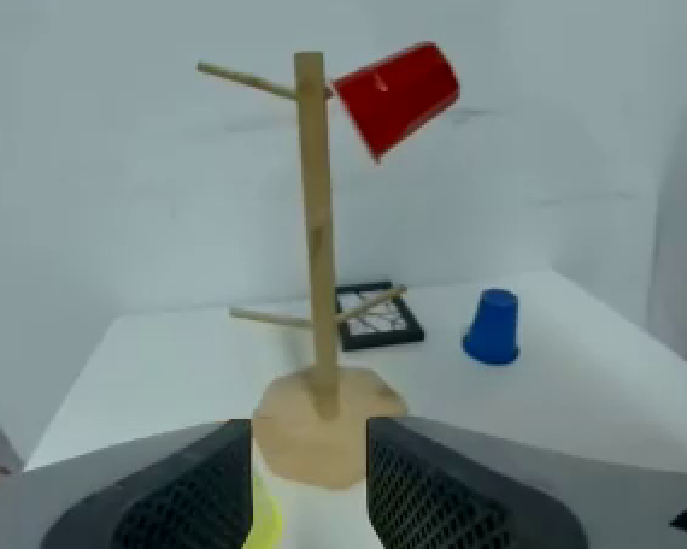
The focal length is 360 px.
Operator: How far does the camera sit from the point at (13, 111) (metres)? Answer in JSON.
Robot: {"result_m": 0.382}
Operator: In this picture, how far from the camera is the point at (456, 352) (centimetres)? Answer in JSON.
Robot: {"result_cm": 47.3}
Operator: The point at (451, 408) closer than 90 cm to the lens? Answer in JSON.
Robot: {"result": true}
